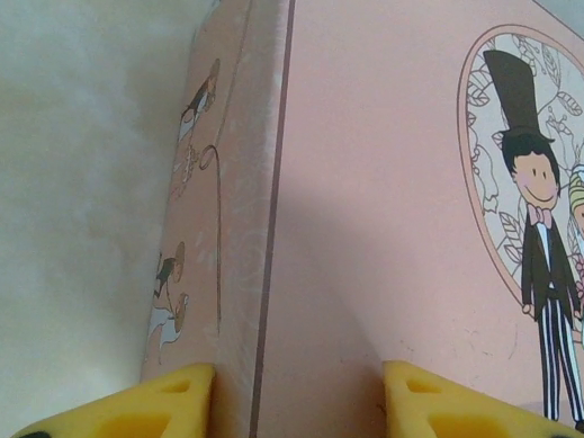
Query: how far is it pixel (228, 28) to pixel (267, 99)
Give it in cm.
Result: roughly 5.4 cm
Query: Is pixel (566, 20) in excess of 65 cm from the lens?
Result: no
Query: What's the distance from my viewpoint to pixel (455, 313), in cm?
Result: roughly 11.1 cm
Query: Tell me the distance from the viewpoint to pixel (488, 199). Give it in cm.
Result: roughly 12.9 cm
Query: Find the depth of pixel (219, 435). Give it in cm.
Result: roughly 8.2 cm
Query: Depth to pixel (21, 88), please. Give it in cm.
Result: roughly 14.9 cm
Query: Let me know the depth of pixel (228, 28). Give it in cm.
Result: roughly 14.0 cm
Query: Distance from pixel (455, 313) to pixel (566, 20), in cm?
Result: roughly 40.3 cm
